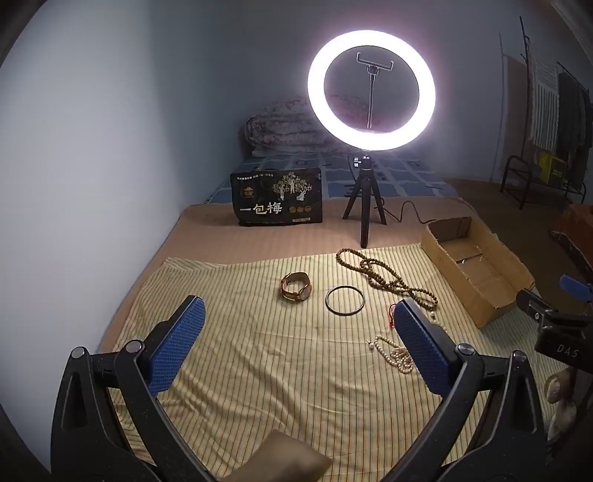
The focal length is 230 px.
| farther from camera (point (193, 200) vs point (339, 339)) | Point (193, 200) |
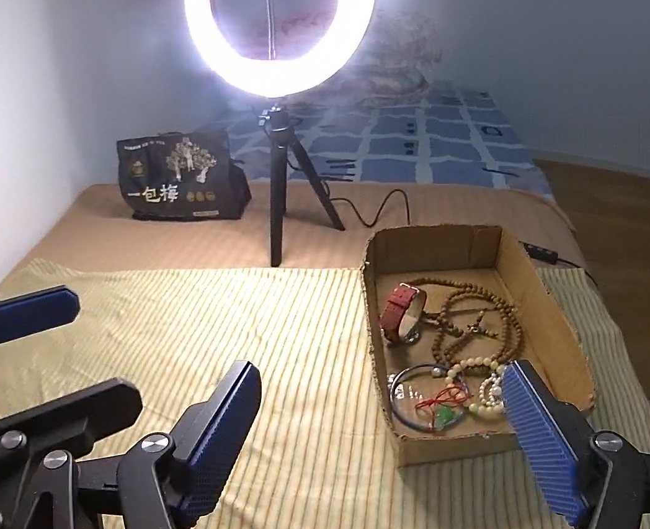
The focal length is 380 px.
| farther from camera (point (249, 392) vs point (274, 217)) | Point (274, 217) |
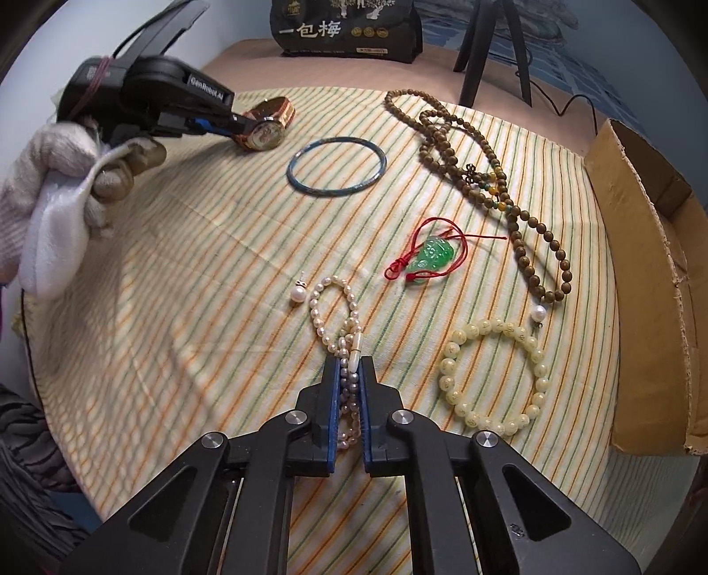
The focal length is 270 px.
| farther from camera (point (525, 348) vs point (455, 118)) | Point (455, 118) |
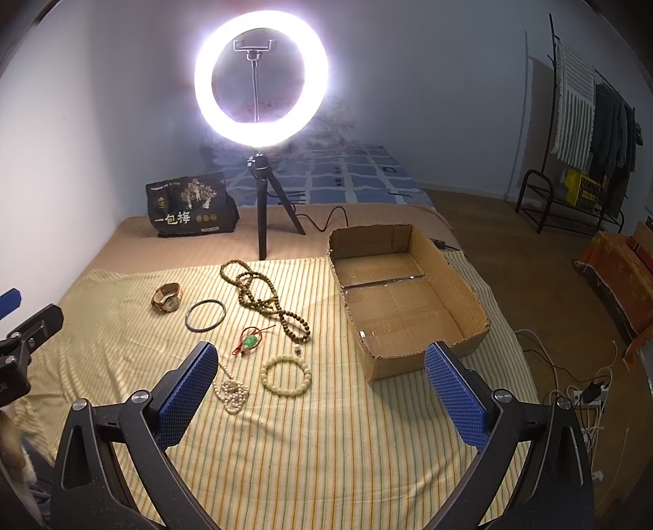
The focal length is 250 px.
| farther from camera (point (329, 115) vs point (121, 389)) | Point (329, 115) |
